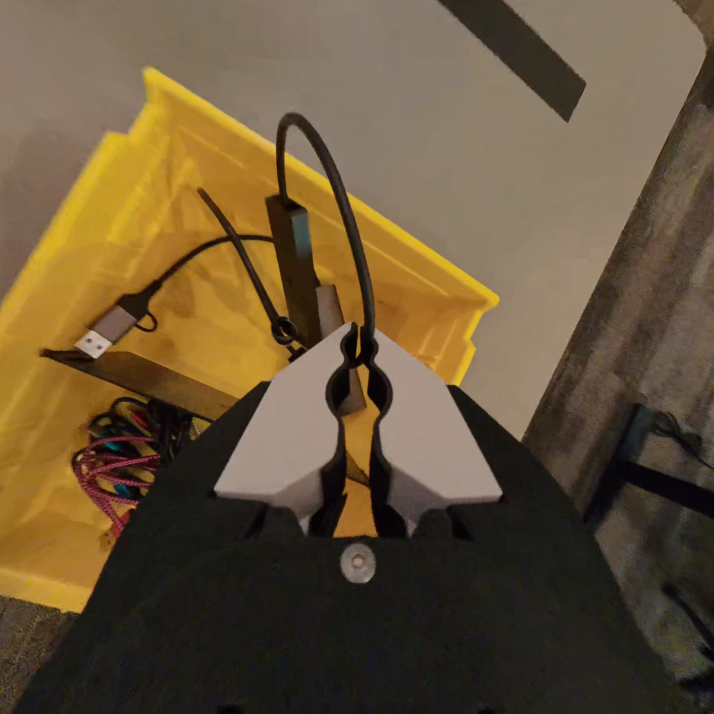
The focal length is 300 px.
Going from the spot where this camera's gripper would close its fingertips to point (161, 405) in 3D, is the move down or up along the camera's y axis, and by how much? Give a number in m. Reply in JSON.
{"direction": "down", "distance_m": 0.049}

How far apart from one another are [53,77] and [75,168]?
2.41 inches

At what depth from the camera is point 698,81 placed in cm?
123.1

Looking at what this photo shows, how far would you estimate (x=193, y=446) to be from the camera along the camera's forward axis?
0.074 meters

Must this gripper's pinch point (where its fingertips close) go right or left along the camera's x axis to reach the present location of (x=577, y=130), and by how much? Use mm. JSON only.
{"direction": "right", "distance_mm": 227}

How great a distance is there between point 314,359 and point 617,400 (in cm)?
159.2

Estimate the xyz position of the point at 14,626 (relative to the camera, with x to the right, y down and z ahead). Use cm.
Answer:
(-92.6, 73.0, 81.1)

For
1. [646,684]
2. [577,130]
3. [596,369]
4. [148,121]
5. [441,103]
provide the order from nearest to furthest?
[646,684] < [148,121] < [441,103] < [577,130] < [596,369]

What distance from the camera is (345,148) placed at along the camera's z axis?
0.257 meters

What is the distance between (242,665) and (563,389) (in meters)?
1.417

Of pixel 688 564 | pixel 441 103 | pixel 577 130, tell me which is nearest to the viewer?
pixel 441 103

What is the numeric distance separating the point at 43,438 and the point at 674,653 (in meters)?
2.526

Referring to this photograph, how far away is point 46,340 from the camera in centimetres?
15.1

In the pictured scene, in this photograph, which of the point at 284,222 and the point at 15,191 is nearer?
the point at 284,222

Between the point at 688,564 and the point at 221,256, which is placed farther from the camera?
the point at 688,564

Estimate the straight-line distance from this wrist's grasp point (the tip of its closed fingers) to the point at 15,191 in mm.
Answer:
264

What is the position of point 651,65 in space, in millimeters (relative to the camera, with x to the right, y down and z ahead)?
(319, -316, 324)

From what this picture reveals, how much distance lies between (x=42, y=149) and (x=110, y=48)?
3.49 inches

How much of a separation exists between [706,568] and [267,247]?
7.907 ft

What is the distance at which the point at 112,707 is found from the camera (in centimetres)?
3.6

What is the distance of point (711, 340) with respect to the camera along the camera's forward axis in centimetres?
134.2

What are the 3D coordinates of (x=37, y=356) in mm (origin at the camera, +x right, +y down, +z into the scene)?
(-160, 0, 150)

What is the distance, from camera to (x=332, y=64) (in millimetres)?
251

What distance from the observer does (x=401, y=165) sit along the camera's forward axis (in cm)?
26.9

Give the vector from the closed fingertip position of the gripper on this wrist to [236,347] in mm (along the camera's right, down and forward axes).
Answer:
(-99, 7, 91)

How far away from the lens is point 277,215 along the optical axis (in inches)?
5.86

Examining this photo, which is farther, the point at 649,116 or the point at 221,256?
the point at 649,116
